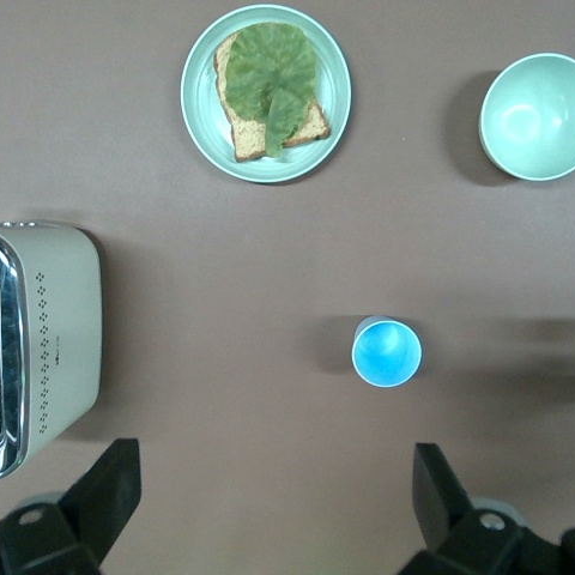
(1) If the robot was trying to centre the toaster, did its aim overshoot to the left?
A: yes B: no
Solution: B
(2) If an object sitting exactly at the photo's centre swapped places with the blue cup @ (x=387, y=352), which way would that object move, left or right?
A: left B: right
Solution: B
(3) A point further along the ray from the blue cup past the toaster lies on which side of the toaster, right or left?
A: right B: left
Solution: B
